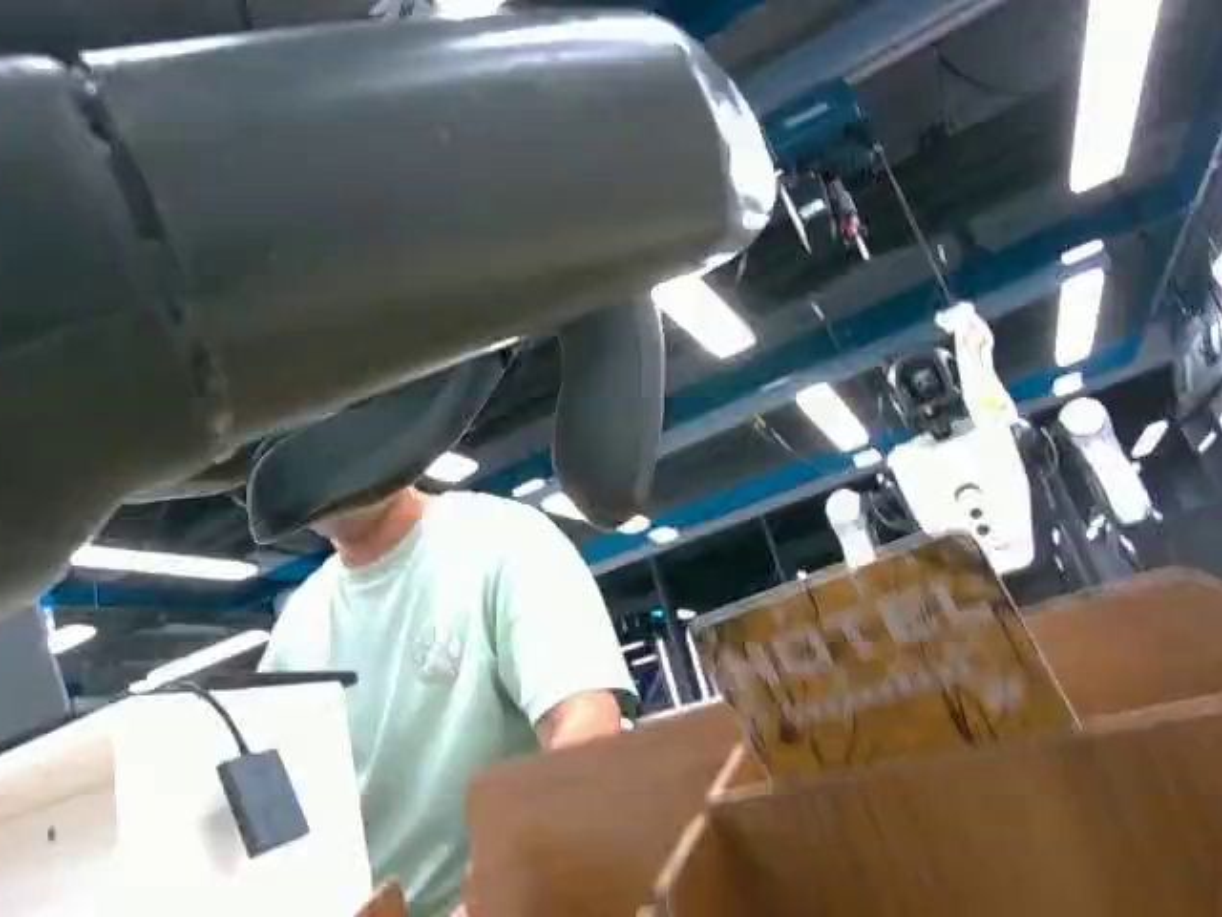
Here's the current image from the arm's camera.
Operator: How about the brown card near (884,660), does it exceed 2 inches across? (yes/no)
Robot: no
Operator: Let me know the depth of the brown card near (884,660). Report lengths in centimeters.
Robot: It's roughly 15.5 centimeters from the lens.
